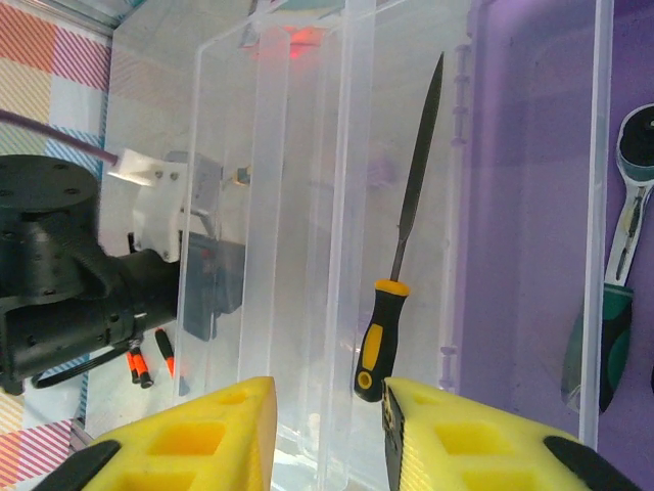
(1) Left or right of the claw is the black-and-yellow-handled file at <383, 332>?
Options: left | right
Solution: right
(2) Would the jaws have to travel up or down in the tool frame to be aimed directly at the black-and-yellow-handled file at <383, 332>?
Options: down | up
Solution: down
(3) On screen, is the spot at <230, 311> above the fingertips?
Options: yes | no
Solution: yes
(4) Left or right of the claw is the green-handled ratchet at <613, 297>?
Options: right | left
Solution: right
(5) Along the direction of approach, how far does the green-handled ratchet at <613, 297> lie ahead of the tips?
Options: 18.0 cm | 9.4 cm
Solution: 9.4 cm
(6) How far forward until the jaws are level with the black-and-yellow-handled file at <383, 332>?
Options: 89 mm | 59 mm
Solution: 89 mm
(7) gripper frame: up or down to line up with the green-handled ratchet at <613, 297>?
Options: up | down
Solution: down
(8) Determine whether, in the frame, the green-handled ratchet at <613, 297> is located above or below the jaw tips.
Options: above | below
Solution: above
